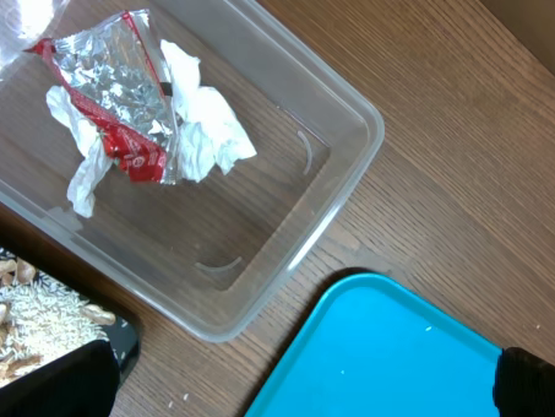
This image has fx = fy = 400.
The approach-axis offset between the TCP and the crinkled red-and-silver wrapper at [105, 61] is 22.0 centimeters.
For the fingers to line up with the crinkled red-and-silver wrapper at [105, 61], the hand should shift 13.9 centimeters left.
